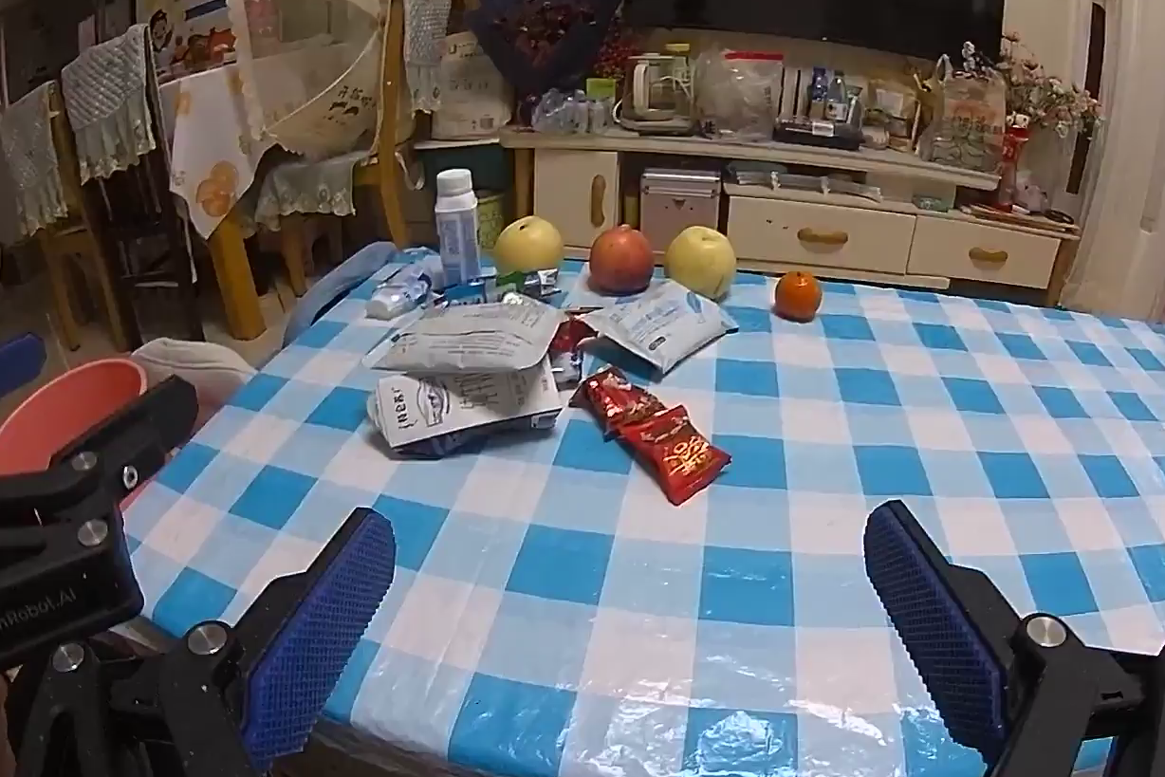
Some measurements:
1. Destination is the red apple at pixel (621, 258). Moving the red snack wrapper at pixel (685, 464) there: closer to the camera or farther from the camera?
farther
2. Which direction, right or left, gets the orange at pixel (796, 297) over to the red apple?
left
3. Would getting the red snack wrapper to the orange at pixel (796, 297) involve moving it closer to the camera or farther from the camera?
farther
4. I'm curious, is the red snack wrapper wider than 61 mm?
nope
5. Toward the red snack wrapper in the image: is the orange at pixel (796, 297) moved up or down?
down
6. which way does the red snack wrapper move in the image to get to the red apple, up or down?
up
